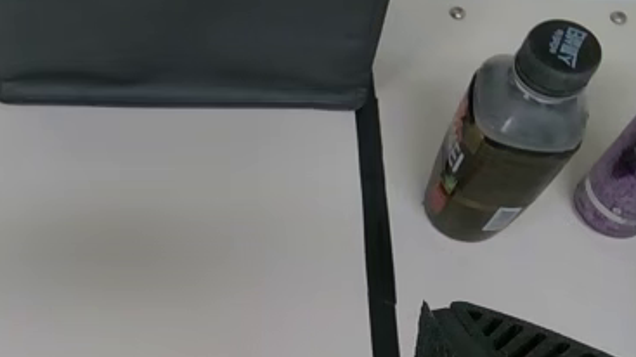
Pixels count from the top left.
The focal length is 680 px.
**Assess: is the bottle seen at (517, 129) too wide for a finger spread of 30 mm? True or false?**
true

**which way must the bottle travel sideways to end up centred in the photo?**
left

